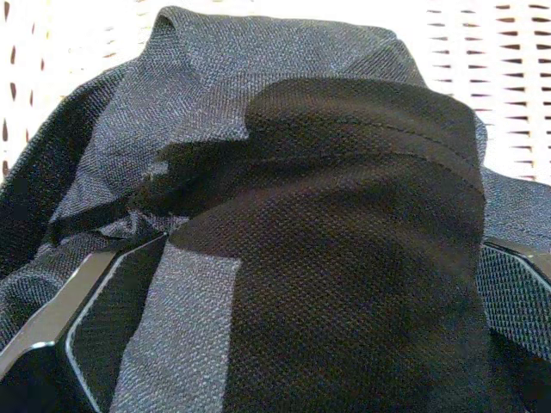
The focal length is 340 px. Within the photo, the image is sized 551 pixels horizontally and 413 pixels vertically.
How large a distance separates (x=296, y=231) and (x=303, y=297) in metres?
0.013

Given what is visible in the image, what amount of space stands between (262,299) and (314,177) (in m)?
0.029

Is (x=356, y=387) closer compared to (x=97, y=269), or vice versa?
(x=356, y=387)

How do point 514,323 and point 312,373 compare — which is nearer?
point 312,373

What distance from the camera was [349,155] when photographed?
7.5 cm

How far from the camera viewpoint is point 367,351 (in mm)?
64

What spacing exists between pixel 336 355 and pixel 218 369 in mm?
22

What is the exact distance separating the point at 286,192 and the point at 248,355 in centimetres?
3.4

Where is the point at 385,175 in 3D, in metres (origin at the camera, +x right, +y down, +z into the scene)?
(0.024, -0.008, 0.073)

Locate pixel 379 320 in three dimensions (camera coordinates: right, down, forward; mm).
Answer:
(21, 22, 66)

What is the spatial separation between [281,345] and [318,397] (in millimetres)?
11

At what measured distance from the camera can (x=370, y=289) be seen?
67 mm

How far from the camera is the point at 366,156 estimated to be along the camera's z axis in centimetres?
7.5

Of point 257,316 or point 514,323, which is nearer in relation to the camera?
point 257,316

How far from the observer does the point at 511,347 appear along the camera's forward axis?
8.9 cm

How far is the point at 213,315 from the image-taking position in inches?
2.62

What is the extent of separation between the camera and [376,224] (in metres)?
0.071

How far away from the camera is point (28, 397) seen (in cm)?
6.6

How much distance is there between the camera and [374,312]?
0.066m

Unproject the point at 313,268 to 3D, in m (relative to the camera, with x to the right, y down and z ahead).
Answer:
(0.008, 0.012, 0.067)

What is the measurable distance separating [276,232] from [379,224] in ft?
0.071
